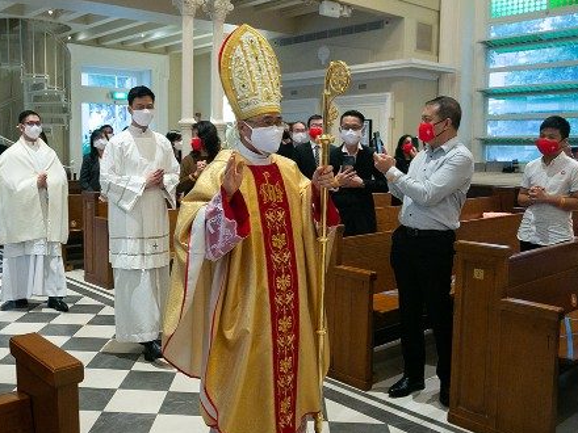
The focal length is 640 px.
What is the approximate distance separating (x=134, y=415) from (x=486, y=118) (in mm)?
8658

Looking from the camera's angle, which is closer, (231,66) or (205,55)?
(231,66)

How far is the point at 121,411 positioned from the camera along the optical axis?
3296mm

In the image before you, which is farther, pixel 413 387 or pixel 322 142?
pixel 413 387

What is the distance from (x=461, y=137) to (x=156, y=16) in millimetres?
5211

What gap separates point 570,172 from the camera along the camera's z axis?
428 centimetres

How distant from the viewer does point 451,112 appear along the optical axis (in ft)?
11.2

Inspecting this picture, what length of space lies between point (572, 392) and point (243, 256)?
2523 mm

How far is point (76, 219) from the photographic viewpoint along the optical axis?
736 centimetres

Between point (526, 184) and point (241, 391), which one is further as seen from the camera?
point (526, 184)

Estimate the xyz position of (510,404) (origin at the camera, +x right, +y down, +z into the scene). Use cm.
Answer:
(103, 88, 307)

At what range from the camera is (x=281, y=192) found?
2.53 meters

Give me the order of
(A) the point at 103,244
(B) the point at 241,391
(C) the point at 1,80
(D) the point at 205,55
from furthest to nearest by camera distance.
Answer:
(D) the point at 205,55, (C) the point at 1,80, (A) the point at 103,244, (B) the point at 241,391

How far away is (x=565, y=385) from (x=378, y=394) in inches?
48.2

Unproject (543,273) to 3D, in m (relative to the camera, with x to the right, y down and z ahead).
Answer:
(1.40, 0.32, 3.69)

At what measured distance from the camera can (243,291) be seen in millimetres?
2385

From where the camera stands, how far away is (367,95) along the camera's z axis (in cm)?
1067

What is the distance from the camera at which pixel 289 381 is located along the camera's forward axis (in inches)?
96.4

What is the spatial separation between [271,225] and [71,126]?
472 inches

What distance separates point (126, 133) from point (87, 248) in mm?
2566

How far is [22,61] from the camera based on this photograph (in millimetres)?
10689

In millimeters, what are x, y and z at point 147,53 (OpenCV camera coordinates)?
(-3215, -3714, 14355)

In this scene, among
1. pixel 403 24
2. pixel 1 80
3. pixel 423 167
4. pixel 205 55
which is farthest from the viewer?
pixel 205 55
